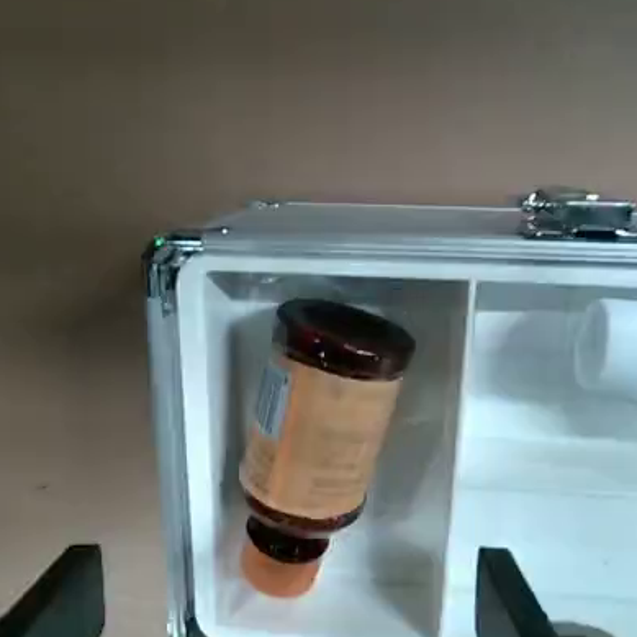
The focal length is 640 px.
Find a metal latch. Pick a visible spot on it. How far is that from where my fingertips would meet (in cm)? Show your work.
Where the fingertips would meet: at (293, 557), depth ≈ 15.6 cm
Metal latch: at (559, 212), depth ≈ 17.4 cm
Forward = object depth - fingertip depth = 17.4 - 15.6 = 1.8 cm
Right of the fingertips ≈ 7.2 cm
Down from the fingertips ≈ -8.9 cm
Total distance = √(forward² + right² + down²) = √(1.8² + 7.2² + (-8.9)²) = 11.6 cm
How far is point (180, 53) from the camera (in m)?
0.277
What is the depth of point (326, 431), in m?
0.189
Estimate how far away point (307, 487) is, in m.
0.195
